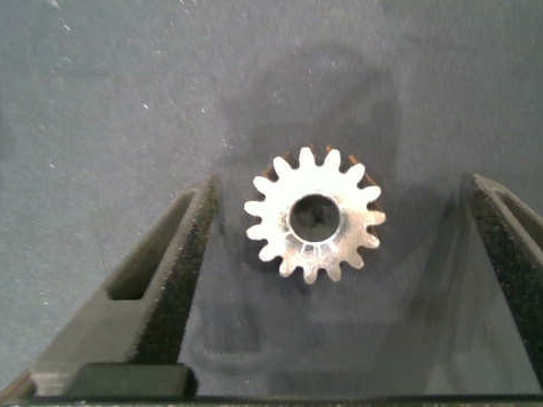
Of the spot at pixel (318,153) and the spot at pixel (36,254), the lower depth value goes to the spot at pixel (318,153).
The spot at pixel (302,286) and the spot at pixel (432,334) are 6 centimeters apart.
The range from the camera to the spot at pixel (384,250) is 13 centimeters.
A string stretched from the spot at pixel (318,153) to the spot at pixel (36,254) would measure 12 centimeters.
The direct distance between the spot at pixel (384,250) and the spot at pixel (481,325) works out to 5 centimeters.
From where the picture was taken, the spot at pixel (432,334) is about 14 centimeters away.
